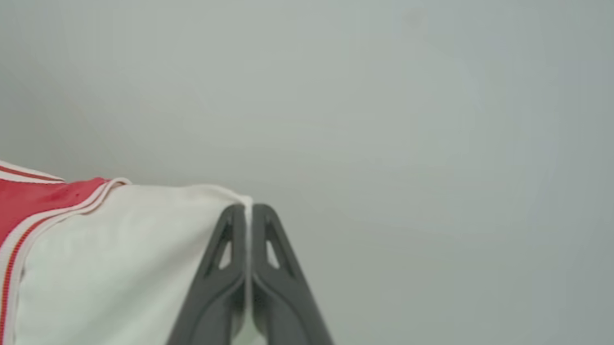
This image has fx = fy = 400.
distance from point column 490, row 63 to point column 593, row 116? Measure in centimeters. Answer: 9.3 cm
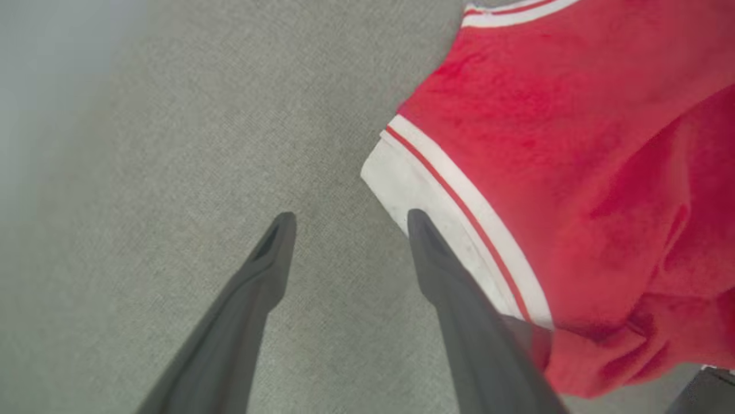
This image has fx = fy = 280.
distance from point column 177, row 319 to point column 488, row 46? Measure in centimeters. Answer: 27.1 cm
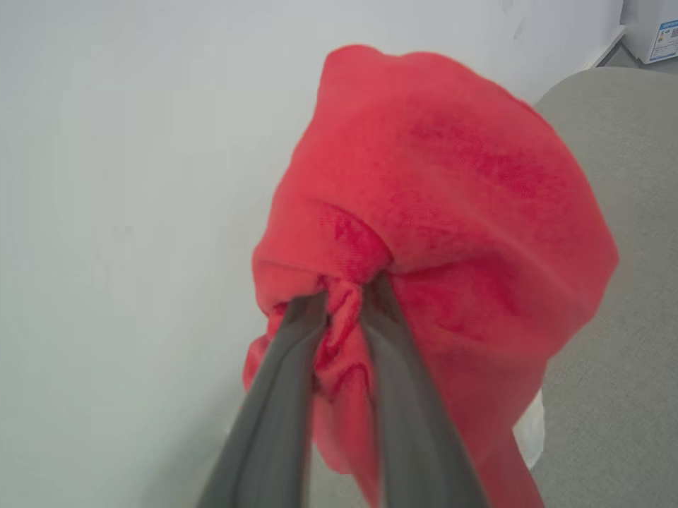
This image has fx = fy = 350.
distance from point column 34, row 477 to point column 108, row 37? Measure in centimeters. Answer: 62.2 cm
